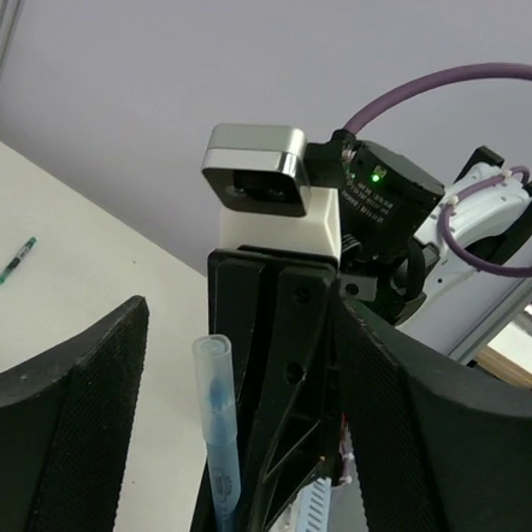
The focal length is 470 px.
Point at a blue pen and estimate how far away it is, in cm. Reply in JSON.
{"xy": [213, 358], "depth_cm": 15.0}
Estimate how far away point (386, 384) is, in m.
0.10
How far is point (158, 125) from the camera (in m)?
0.85
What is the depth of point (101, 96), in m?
0.86
